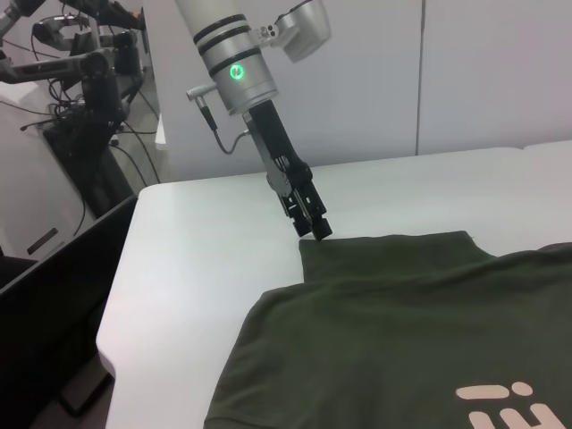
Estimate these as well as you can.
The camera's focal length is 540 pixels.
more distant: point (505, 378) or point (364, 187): point (364, 187)
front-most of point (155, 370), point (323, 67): point (155, 370)
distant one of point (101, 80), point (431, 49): point (101, 80)
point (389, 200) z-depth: 707 mm
